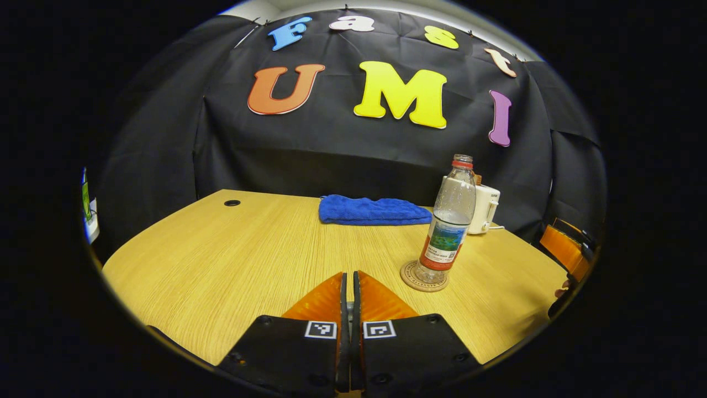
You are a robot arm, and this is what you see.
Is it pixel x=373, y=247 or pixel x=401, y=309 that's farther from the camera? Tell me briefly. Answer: Looks like pixel x=373, y=247.
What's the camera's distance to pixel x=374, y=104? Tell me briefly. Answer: Roughly 21.4 in.
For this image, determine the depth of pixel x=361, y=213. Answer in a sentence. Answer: Its depth is about 18.6 in.
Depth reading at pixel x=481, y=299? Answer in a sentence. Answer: The camera is 7.4 in from pixel x=481, y=299.
